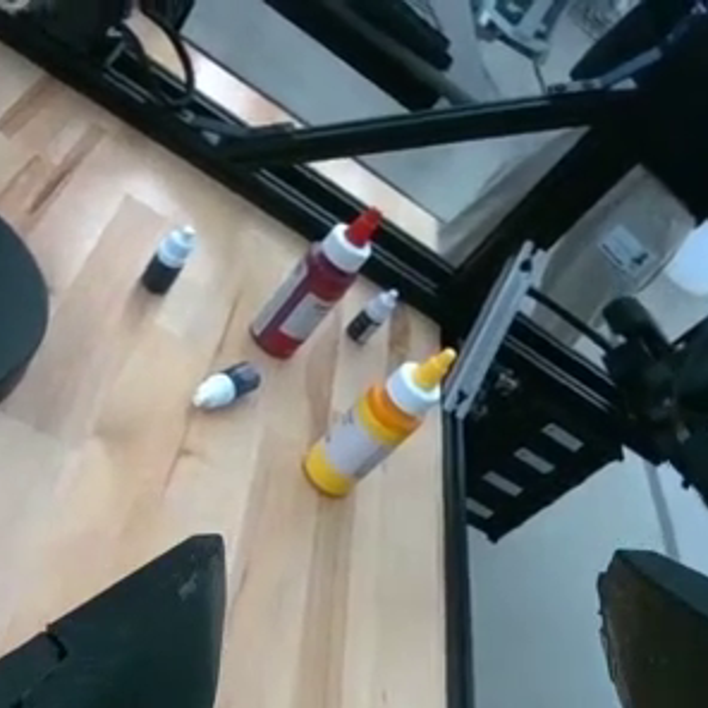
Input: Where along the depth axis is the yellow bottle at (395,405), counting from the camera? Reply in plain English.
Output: The camera sees the yellow bottle at (395,405) at a depth of 0.421m.
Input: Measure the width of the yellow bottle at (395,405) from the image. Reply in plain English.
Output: From the image, the width of the yellow bottle at (395,405) is estimated at 0.035m.
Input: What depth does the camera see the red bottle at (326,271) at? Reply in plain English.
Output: The depth of the red bottle at (326,271) is 0.469m.
